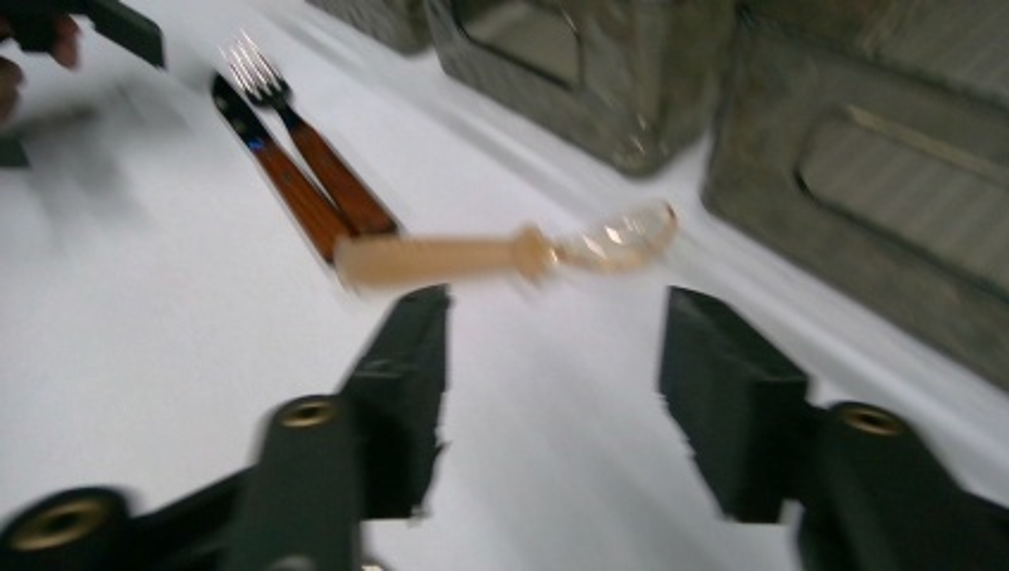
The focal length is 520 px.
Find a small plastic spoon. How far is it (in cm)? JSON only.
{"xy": [379, 260], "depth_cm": 19.8}
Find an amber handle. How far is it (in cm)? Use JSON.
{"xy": [355, 201], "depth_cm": 22.5}
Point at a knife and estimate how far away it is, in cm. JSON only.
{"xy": [324, 227], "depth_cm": 22.0}
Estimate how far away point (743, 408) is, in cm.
7.0
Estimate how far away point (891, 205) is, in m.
0.18
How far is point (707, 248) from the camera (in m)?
0.19
